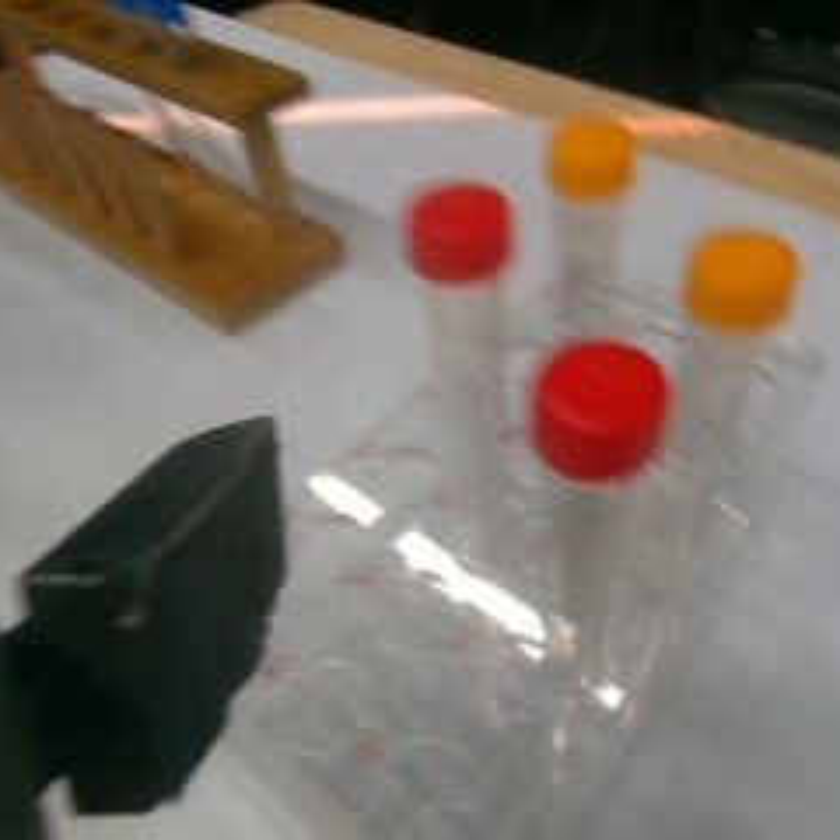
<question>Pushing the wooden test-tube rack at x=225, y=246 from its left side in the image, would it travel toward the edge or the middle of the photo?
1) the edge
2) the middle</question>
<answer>2</answer>
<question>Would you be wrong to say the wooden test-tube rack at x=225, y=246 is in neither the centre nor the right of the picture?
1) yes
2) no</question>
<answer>2</answer>
